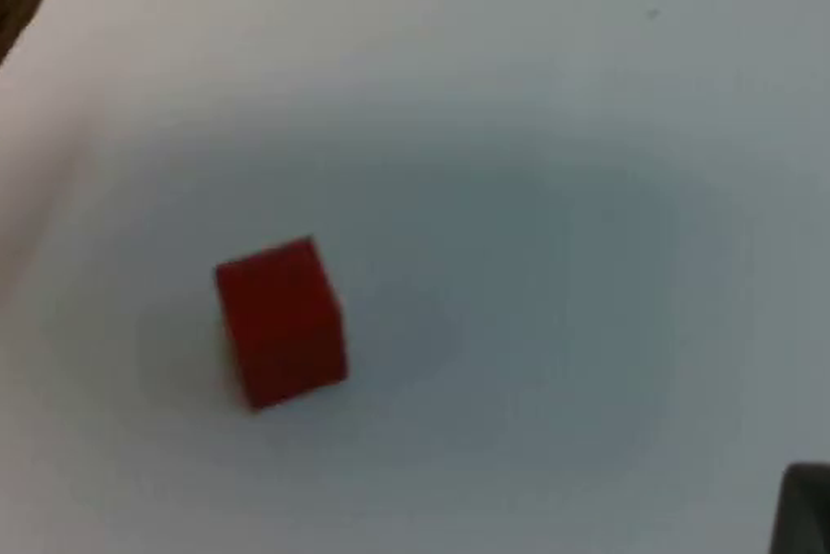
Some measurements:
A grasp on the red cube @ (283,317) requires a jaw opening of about 4.9 centimetres.
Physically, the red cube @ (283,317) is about 7.0 centimetres in length.
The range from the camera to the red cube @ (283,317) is 45.4 centimetres.
